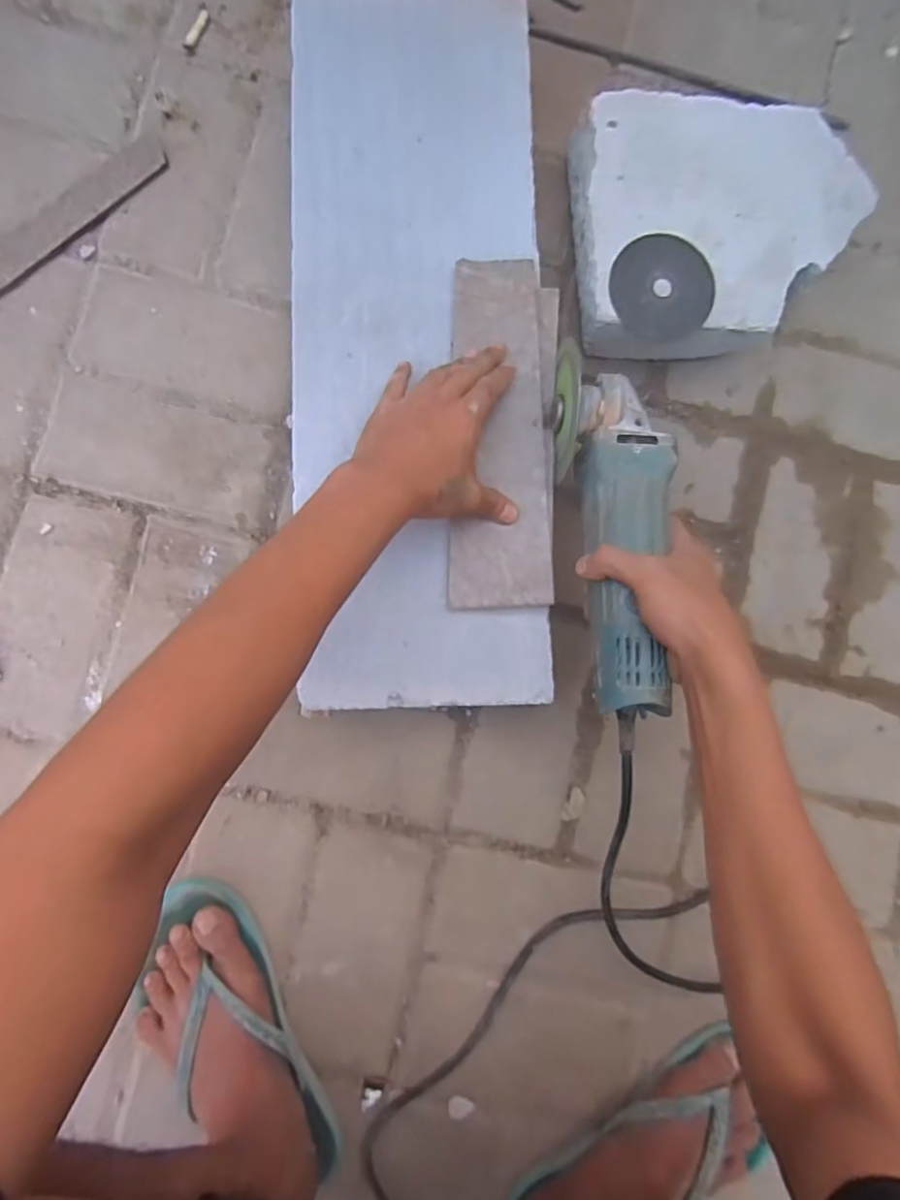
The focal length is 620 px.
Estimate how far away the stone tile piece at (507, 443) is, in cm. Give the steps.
Opposite edges: (505, 261), (500, 610)
Actual size: about 27.1 cm
Size in pixels = sqrt((505 - 500)^2 + (610 - 261)^2) = 349 px
Distance = focal length * actual size / size in pixels = 620 * 27.1 / 349 = 48.1 cm
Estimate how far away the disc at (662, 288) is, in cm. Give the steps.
Opposite edges: (662, 233), (662, 342)
Actual size: about 9.2 cm
Size in pixels = 342 - 233 = 109 px
Distance = focal length * actual size / size in pixels = 620 * 9.2 / 109 = 52.3 cm
